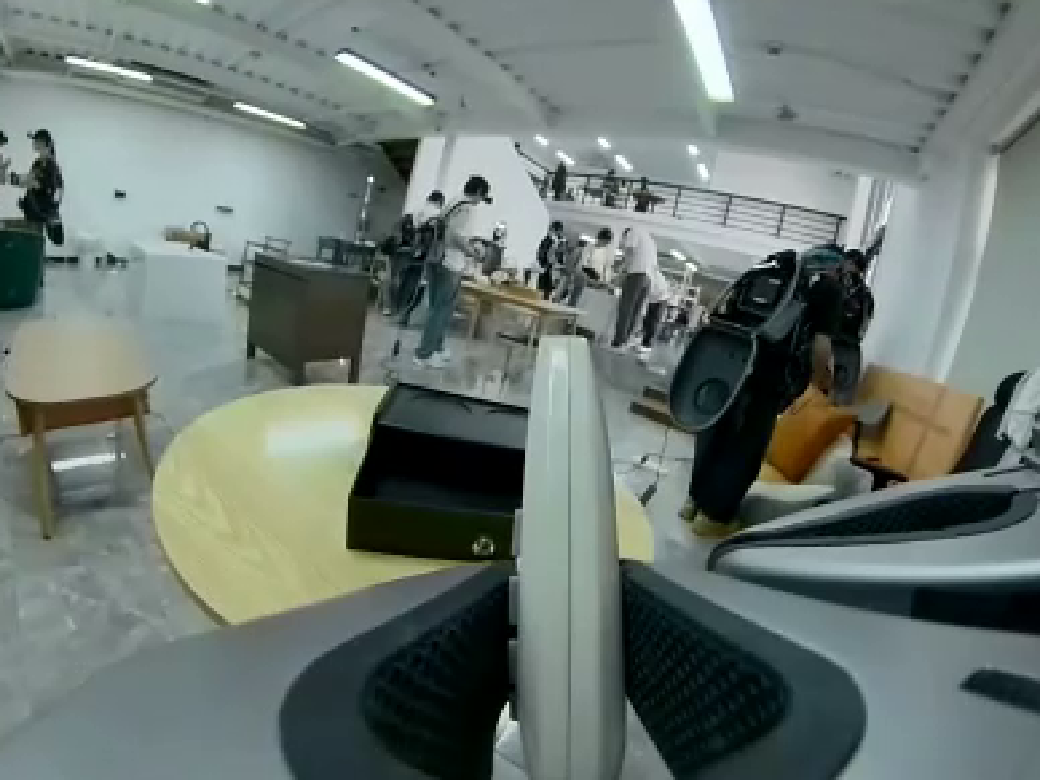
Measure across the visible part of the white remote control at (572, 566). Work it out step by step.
True size ≈ 2.5 cm
Edge pixels: (517, 568), (619, 566)
Size in pixels = √((619 - 517)² + (568 - 566)²) = 102 px
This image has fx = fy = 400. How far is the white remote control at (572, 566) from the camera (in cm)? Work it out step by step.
Depth = focal length · true size / size in pixels = 400 · 2.5 / 102 = 9.8 cm
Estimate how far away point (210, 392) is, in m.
2.014
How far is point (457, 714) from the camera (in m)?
0.077
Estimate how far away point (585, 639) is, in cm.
8.4
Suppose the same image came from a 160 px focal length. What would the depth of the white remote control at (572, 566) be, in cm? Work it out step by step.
Depth = focal length · true size / size in pixels = 160 · 2.5 / 102 = 3.9 cm
